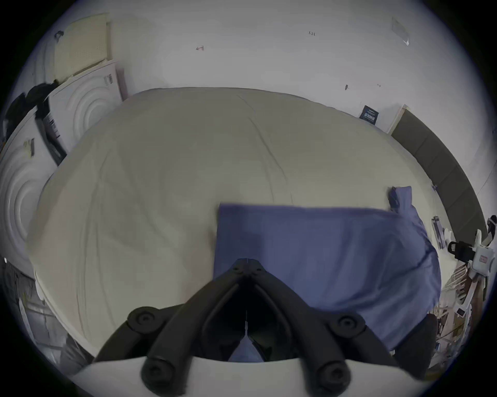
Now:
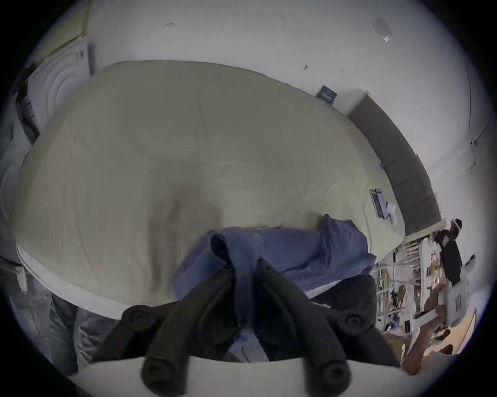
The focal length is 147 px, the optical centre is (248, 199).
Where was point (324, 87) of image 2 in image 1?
[366, 107]
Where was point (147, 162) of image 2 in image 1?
[213, 225]
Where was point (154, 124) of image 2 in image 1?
[212, 163]
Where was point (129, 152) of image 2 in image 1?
[181, 206]
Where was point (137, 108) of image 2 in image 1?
[182, 140]
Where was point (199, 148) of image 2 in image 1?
[285, 201]
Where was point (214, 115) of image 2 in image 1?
[287, 151]
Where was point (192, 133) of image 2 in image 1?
[270, 178]
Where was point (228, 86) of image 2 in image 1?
[284, 114]
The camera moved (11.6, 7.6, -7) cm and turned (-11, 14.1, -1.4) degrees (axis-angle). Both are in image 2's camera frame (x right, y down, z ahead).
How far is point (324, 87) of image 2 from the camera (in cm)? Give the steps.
In image 1: (366, 107)
Lens distortion: too large to triangulate
Estimated depth: about 86.1 cm
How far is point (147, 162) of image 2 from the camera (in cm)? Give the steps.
In image 1: (213, 225)
Lens distortion: too large to triangulate
Estimated depth: about 25.9 cm
